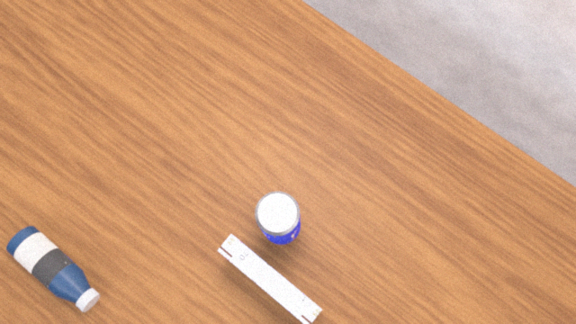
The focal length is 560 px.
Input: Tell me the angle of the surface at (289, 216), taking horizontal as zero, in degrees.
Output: around 0°
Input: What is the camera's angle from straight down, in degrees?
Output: around 13°
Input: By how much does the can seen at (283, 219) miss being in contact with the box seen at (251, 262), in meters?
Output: around 0.026 metres
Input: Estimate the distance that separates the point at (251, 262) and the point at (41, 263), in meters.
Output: around 0.288 metres
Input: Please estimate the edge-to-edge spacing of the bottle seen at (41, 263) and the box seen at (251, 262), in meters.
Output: around 0.177 metres
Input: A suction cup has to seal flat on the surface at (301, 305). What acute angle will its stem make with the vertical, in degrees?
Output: around 0°
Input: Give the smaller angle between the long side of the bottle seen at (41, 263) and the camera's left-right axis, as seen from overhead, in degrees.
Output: around 39°
